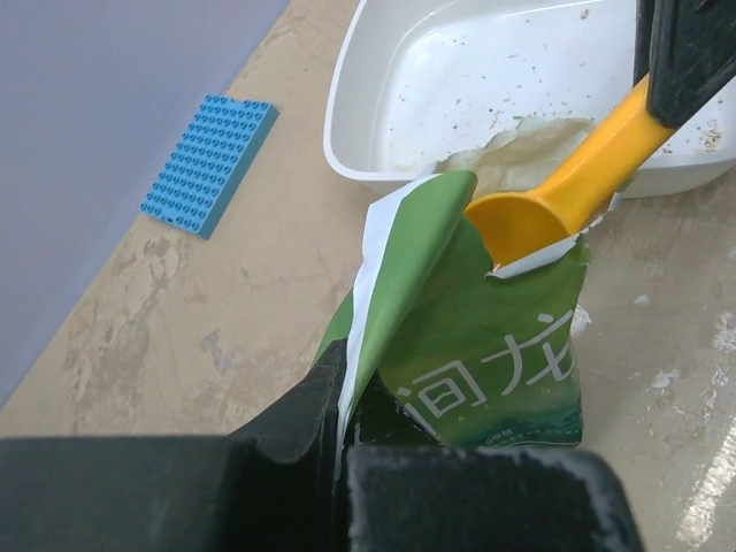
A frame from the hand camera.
How much distance separates the camera from the point at (510,351)?
A) 3.4 inches B) 6.6 inches C) 12.9 inches D) 1.7 inches
B
Find the distance between the point at (320,148) and the camera.
A) 20.8 inches B) 13.0 inches
A
Give me the direct distance from the point at (591,63) to the point at (286,175).
A) 13.4 inches B) 57.5 inches C) 119.0 inches D) 27.8 inches
A
Looking at this photo, what's the depth of the point at (338,87)?
A) 32.6 inches B) 17.3 inches
B
